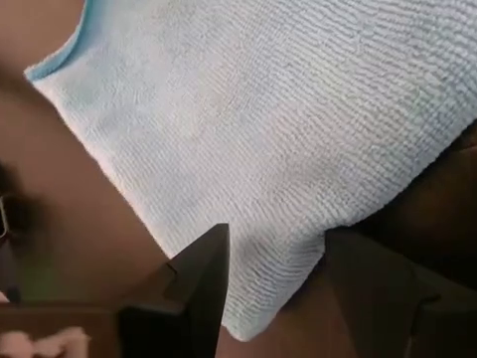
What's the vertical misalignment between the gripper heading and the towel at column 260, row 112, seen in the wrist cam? Up by 3.8cm
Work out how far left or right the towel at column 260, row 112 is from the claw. Left by 0.5cm
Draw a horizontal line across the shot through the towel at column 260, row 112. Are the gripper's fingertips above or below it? Below
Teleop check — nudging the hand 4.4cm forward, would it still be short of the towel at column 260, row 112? No
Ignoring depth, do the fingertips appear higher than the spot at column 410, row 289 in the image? Yes
